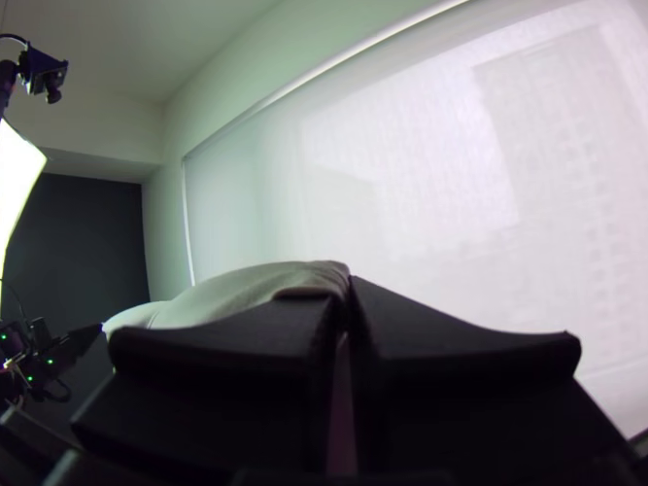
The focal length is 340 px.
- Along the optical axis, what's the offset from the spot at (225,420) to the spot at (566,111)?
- 48.1 centimeters
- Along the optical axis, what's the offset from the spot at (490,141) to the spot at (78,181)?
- 91.4 centimeters
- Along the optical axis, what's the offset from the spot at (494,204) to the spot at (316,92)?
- 27.0 centimeters
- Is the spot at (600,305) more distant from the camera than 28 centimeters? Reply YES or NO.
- YES
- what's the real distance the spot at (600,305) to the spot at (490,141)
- 44.0 centimeters
